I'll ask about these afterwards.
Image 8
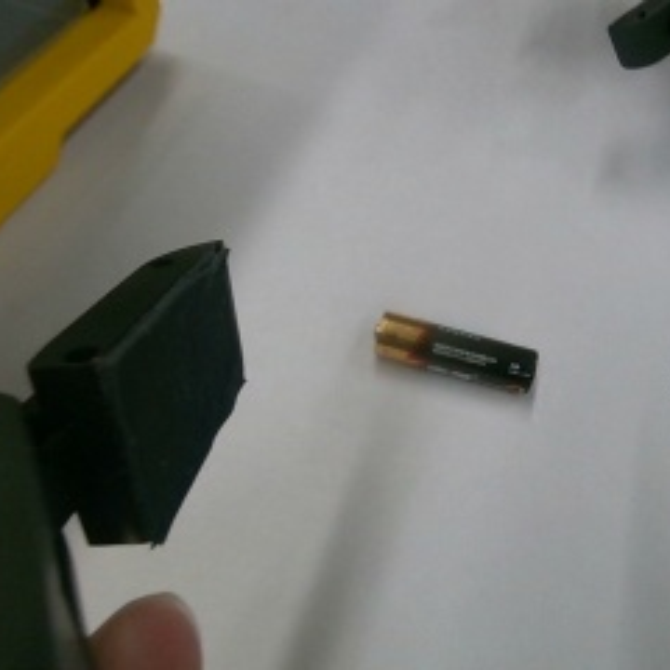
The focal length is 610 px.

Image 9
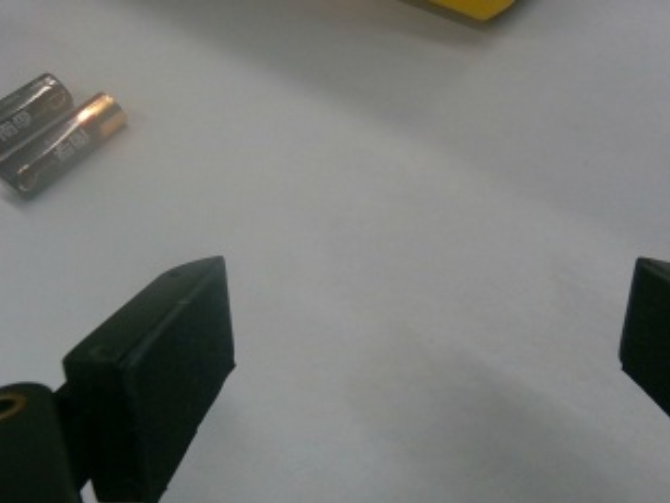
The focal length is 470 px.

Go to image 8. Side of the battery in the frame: right.
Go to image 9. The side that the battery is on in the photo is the left.
